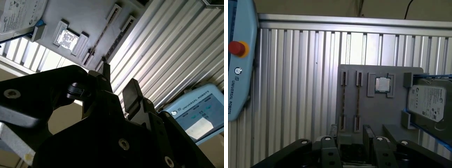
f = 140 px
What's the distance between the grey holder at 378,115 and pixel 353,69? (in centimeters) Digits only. 12.8
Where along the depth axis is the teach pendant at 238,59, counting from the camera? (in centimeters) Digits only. 31.1
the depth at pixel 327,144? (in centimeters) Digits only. 9.9
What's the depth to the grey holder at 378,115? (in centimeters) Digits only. 34.1
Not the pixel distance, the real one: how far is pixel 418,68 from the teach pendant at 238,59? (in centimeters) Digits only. 42.3
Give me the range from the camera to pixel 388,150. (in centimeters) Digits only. 9.1
